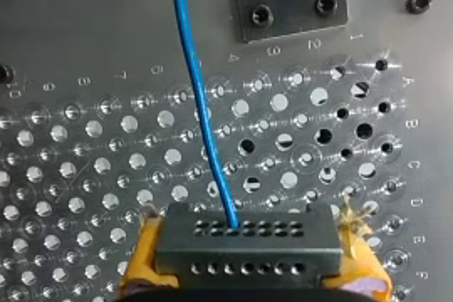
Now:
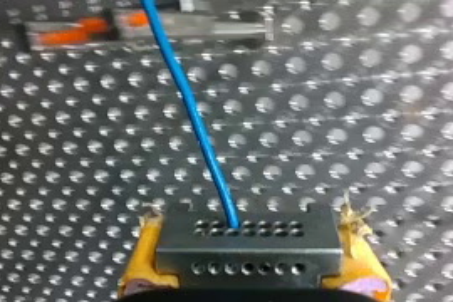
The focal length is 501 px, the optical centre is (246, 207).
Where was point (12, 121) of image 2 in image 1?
out of view
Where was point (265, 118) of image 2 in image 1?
out of view
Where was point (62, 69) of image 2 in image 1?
out of view
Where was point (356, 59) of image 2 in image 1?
out of view
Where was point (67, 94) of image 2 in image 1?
out of view
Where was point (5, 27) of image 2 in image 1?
out of view
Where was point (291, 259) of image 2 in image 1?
moved
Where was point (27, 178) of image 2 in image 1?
out of view
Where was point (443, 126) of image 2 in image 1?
out of view
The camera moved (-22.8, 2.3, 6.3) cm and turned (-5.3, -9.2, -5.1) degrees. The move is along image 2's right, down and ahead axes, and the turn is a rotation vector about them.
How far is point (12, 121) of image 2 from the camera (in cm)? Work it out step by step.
Match in image 1: out of view, so can't triangulate
Depth by eye ≈ 35.1 cm
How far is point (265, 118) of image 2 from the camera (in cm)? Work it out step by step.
Match in image 1: out of view, so can't triangulate
Depth by eye ≈ 29.2 cm
